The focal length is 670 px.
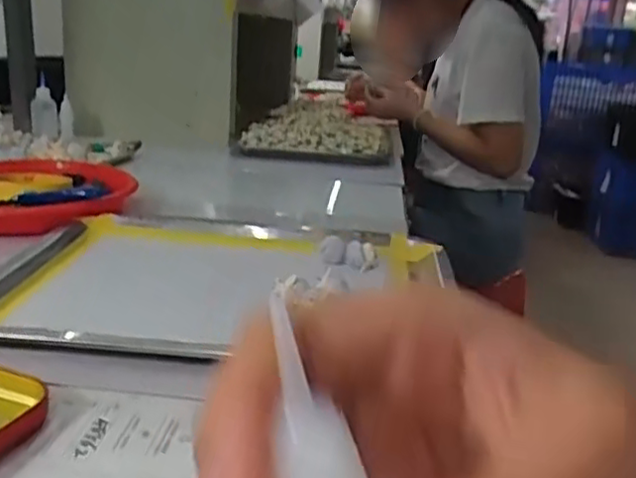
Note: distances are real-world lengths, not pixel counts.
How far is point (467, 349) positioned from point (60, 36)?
1.14 m

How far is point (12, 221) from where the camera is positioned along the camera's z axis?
0.64m

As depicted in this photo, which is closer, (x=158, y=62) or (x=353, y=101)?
(x=158, y=62)

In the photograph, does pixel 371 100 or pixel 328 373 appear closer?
pixel 328 373

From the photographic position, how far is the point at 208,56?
110.4cm

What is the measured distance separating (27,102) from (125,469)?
2.865 ft

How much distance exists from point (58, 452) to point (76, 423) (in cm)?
2.5

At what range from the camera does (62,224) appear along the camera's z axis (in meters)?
0.65

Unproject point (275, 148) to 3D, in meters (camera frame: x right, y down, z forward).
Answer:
(-0.066, -0.142, 1.052)

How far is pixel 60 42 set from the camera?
1.13m

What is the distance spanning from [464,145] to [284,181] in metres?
0.45

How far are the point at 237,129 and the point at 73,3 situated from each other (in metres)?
0.34

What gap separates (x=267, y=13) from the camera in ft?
5.12

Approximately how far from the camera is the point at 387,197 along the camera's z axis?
95.5cm

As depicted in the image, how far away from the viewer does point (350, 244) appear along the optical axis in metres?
0.60

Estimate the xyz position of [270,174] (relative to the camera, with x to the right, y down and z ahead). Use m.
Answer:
(-0.072, -0.099, 1.031)

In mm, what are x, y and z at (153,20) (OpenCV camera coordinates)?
(-270, -358, 1103)

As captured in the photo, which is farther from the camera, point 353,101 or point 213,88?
point 353,101

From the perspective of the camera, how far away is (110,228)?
0.65 m

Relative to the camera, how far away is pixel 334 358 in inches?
5.03

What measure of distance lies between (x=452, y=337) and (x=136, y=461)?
25.0cm

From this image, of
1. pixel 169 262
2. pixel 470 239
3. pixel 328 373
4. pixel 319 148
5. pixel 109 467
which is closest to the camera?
pixel 328 373

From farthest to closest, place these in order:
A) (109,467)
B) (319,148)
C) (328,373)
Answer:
1. (319,148)
2. (109,467)
3. (328,373)
